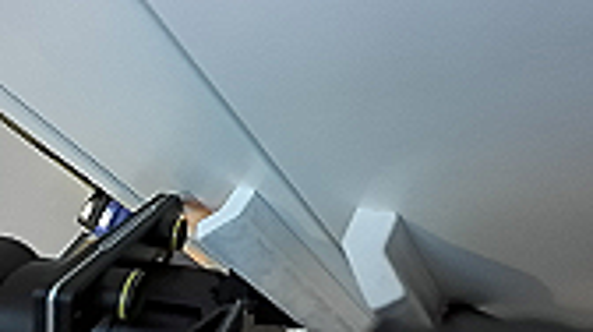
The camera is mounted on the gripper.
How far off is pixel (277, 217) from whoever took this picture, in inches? 5.4 inches.
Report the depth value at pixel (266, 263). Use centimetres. 14.4 centimetres.
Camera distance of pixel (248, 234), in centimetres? 13.3 centimetres.
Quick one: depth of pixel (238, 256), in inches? 5.5 inches.
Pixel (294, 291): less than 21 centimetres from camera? Yes.
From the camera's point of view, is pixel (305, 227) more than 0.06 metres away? Yes.
